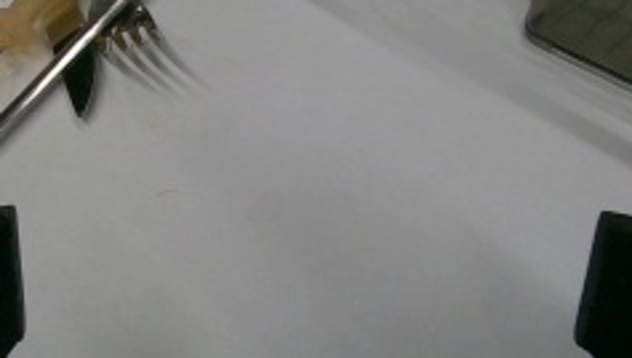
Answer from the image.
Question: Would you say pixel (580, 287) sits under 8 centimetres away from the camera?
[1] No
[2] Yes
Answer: 1

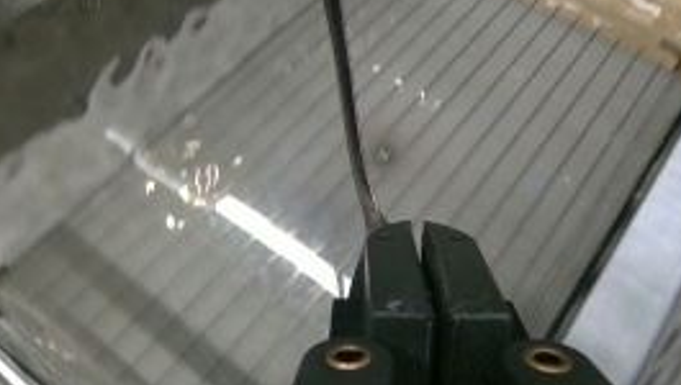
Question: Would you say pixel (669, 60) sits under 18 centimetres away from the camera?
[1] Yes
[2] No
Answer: 2

